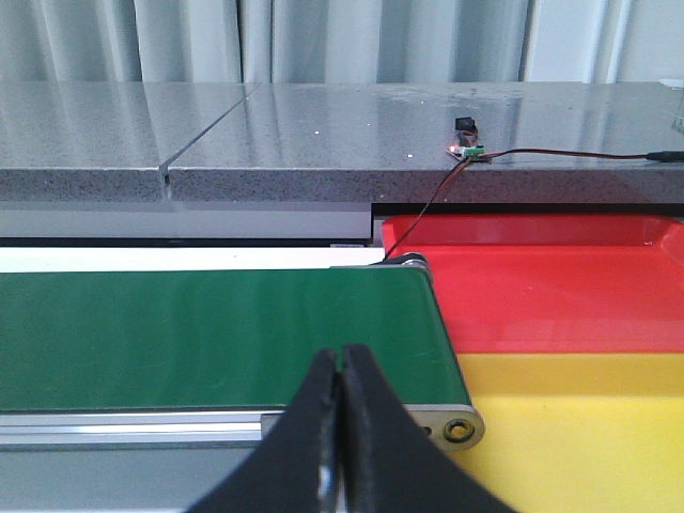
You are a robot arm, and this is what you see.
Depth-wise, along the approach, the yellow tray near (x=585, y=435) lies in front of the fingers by 17.7 cm.
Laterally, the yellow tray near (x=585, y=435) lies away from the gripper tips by 15.2 cm right.
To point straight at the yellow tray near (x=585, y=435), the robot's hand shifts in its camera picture down.
